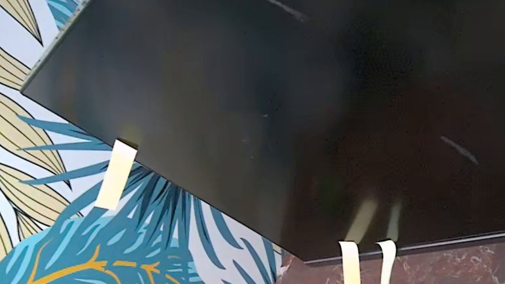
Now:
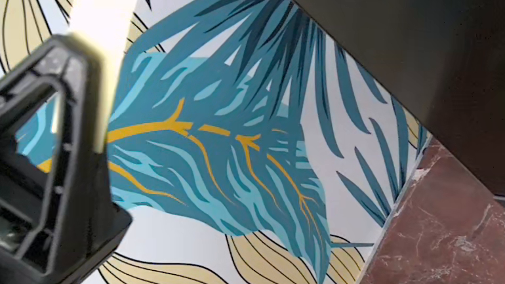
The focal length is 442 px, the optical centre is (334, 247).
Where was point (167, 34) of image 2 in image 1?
[84, 204]
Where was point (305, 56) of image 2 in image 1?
[185, 206]
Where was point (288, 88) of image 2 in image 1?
[176, 227]
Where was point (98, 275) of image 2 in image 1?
out of view
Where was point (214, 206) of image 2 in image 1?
out of view
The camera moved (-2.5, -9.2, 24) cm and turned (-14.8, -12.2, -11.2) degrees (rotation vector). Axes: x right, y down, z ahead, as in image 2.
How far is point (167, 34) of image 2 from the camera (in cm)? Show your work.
Same point in image 1: (84, 204)
Lens distortion: small, but non-square pixels can throw off triangulation
Estimated depth ≈ 49.6 cm
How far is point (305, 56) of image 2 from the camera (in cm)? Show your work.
Same point in image 1: (185, 206)
Lens distortion: small, but non-square pixels can throw off triangulation
Estimated depth ≈ 59.9 cm
